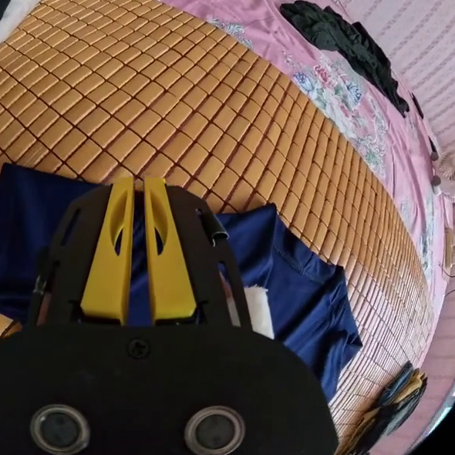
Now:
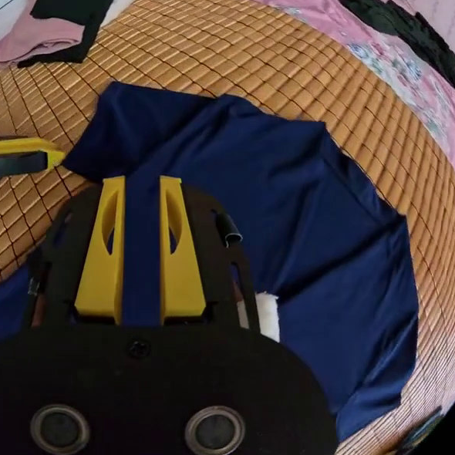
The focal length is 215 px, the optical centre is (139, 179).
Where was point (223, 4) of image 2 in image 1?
[149, 18]
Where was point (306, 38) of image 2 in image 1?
[252, 74]
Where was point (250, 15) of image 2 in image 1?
[185, 38]
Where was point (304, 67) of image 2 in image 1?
[253, 122]
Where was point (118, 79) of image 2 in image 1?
[13, 159]
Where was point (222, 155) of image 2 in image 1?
hidden
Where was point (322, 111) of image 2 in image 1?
[273, 183]
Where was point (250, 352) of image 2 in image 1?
on the gripper
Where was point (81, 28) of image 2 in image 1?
out of view
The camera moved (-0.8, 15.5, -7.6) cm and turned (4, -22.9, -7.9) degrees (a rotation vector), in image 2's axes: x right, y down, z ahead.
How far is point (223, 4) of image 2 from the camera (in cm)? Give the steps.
Match in image 1: (149, 18)
Lens distortion: too large to triangulate
Depth by eye ~ 39.2 cm
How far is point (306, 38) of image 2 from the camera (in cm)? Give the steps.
Match in image 1: (252, 74)
Lens distortion: too large to triangulate
Depth by eye ~ 29.7 cm
